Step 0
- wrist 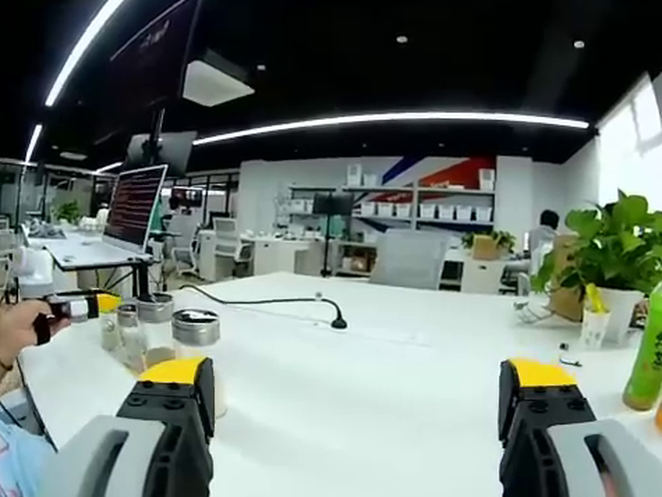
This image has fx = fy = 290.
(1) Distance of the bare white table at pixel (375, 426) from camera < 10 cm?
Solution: no
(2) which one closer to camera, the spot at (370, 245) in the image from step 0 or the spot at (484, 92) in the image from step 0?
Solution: the spot at (484, 92) in the image from step 0
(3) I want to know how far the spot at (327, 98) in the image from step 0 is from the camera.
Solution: 341 cm
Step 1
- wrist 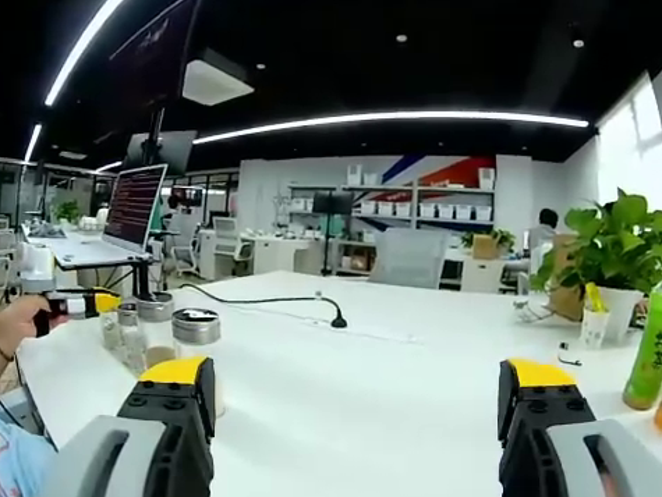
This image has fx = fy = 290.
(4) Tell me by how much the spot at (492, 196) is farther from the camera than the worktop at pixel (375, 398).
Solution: 418 cm
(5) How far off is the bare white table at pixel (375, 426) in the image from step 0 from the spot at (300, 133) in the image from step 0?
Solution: 500 cm
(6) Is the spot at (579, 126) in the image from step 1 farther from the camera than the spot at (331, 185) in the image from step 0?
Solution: no
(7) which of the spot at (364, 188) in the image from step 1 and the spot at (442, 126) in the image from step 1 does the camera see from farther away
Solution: the spot at (364, 188) in the image from step 1
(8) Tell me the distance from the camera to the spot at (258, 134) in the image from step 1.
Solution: 480 cm
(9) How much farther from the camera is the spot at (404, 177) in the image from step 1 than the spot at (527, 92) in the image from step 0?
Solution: 259 cm
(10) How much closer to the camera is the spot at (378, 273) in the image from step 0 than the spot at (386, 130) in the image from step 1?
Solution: 277 cm
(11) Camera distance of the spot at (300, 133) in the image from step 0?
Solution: 476 cm
